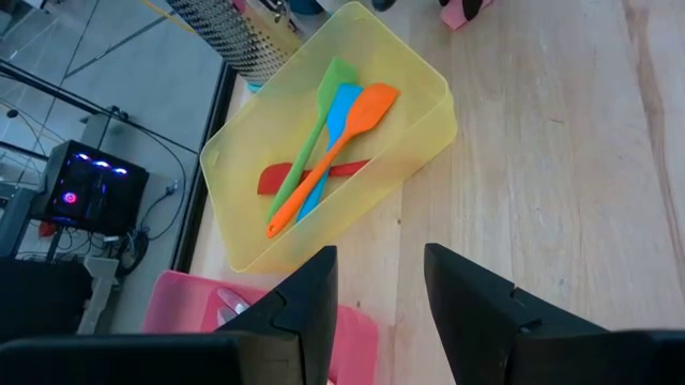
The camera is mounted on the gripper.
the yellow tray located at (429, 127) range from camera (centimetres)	27.9
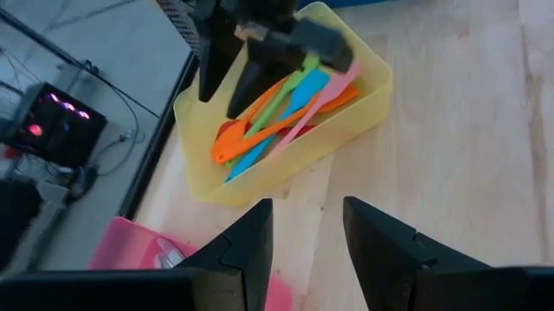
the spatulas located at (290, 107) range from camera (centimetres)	38.7
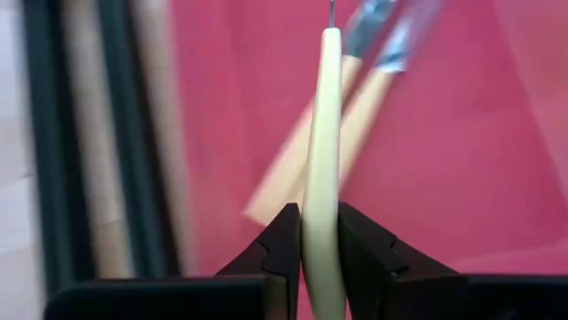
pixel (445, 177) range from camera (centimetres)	16.2
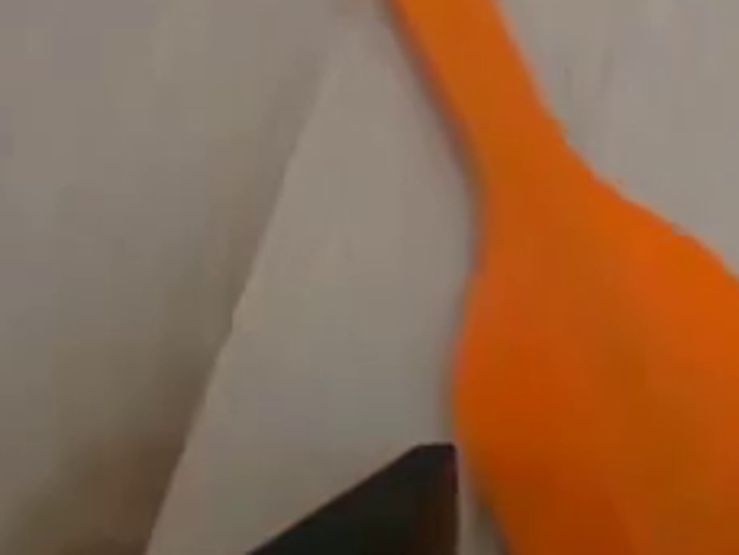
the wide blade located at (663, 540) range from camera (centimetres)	11.3
